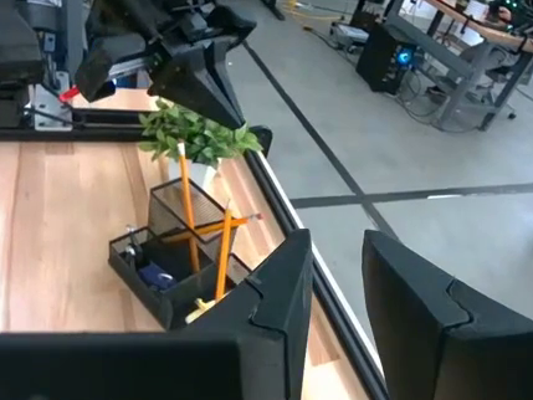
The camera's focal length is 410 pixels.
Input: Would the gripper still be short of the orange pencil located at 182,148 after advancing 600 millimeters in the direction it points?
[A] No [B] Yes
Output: [A] No
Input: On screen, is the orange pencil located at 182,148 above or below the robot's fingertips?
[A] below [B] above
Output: [B] above
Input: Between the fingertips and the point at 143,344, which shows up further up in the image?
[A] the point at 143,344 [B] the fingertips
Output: [B] the fingertips
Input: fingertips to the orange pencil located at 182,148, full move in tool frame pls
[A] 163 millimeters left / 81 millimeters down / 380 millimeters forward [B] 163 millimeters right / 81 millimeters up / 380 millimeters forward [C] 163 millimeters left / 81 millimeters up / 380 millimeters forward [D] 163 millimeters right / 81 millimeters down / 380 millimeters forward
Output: [A] 163 millimeters left / 81 millimeters down / 380 millimeters forward
